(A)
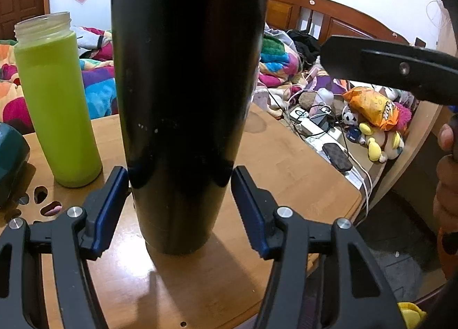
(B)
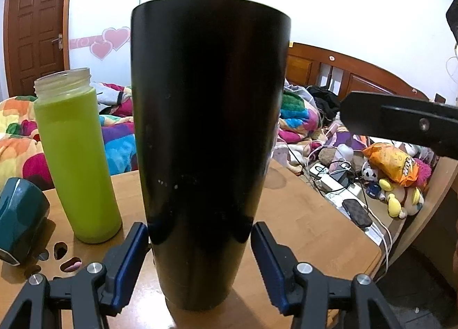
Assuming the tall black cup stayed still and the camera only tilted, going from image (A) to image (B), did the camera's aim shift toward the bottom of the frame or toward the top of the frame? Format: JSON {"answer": "toward the top of the frame"}
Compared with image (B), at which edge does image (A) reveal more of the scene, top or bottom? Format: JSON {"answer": "bottom"}
